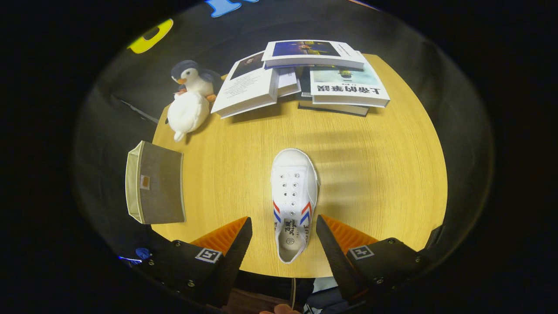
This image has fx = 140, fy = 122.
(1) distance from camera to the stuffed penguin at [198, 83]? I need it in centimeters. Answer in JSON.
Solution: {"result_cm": 33.6}
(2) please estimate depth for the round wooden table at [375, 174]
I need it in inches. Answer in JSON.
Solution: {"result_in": 9.7}
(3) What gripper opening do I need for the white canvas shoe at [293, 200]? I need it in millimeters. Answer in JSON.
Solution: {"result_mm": 75}
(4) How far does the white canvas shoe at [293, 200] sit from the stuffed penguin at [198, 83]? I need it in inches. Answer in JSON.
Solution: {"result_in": 19.2}
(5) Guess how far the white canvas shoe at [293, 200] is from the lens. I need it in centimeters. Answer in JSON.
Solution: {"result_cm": 23.2}
